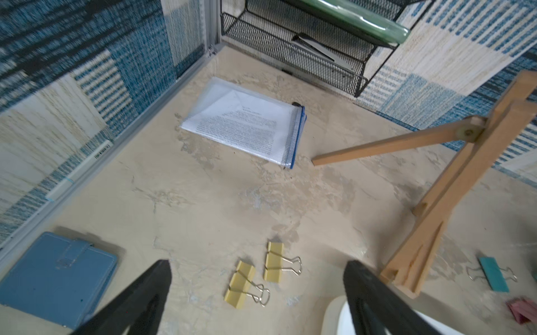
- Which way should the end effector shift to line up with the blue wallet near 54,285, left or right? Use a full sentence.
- To center on the blue wallet near 54,285, the arm must translate left.
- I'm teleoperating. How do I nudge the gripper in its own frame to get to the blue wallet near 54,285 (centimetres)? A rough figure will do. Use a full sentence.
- Using the gripper's own axes, the move from the fingertips to the blue wallet near 54,285 is 24 cm left, 13 cm down and 7 cm forward.
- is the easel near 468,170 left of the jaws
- No.
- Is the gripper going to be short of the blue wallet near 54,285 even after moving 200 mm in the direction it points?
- No.
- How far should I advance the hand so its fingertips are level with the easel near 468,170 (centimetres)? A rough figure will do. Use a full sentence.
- Along the tool axis, the easel near 468,170 sits beyond the tool tip by 8 cm.
